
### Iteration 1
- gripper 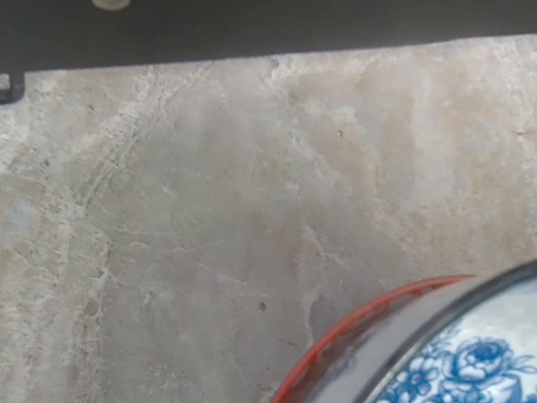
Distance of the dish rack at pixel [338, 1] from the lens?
About 14.7 cm
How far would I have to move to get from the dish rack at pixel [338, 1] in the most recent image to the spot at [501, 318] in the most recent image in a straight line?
About 8.3 cm
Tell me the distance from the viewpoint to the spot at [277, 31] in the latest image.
About 15.6 cm

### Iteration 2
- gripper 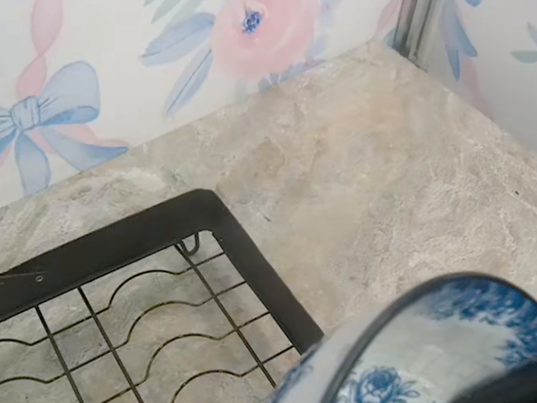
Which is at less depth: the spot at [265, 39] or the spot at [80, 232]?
The spot at [80, 232]
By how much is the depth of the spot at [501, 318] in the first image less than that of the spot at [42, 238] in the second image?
39.5 cm

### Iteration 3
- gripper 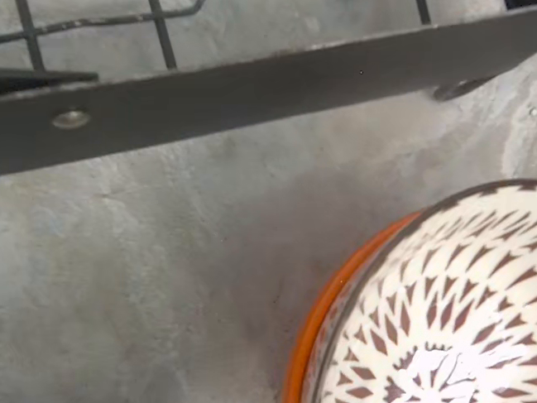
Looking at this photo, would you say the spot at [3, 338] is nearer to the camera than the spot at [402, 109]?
Yes
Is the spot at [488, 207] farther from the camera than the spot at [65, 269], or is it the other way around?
The spot at [65, 269]
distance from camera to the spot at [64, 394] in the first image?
About 16.1 cm

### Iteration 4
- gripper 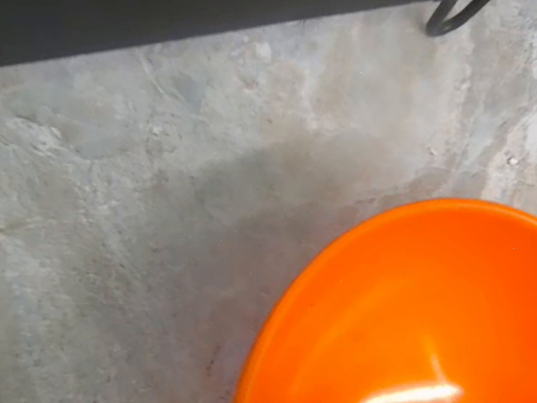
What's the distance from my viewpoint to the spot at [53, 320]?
About 14.6 cm
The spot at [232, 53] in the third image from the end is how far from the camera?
About 63.4 cm
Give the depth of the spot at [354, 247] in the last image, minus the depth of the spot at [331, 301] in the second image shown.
-37.7 cm

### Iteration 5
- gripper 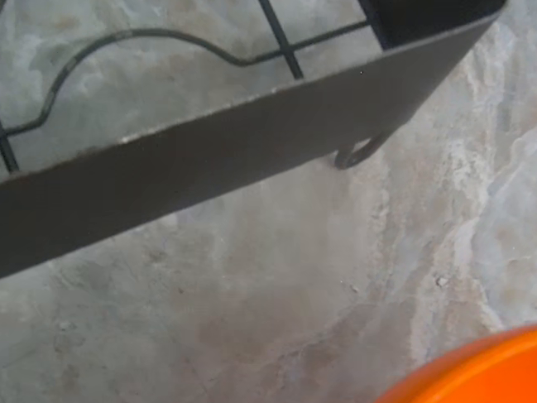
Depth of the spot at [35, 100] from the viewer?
About 18.1 cm
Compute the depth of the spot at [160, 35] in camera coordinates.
About 20.0 cm
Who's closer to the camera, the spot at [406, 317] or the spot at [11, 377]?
The spot at [11, 377]
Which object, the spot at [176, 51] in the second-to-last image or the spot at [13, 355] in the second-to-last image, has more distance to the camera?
The spot at [176, 51] in the second-to-last image
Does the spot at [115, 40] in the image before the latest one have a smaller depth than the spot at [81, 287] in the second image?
Yes
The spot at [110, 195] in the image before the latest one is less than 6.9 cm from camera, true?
No
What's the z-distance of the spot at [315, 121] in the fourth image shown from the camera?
About 18.6 cm
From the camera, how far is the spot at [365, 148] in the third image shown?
About 21.0 cm
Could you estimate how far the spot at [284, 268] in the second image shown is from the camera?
About 51.4 cm
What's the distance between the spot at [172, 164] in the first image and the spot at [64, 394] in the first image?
About 7.4 cm
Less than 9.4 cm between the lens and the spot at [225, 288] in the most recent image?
No
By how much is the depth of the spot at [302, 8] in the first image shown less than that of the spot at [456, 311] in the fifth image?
4.8 cm
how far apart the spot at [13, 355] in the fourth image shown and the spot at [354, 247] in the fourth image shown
About 9.2 cm
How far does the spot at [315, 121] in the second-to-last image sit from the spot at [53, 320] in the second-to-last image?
About 9.9 cm
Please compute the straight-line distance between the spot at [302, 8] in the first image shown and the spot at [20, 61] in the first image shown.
About 7.3 cm
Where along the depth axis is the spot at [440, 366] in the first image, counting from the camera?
About 12.9 cm
